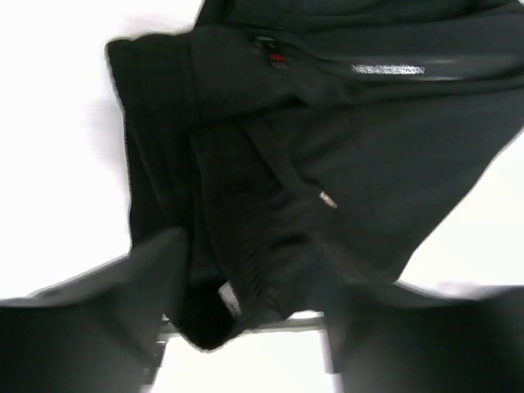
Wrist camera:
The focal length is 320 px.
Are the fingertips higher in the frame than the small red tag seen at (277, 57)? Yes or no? No.
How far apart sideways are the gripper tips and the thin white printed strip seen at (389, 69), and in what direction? 8.0 centimeters right.
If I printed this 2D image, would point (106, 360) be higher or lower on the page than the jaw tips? Lower.
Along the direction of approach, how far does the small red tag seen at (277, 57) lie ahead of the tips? 7.9 centimeters.
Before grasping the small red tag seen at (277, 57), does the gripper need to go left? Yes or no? No.
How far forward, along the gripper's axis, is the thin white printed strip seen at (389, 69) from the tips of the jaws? 9.0 centimeters.
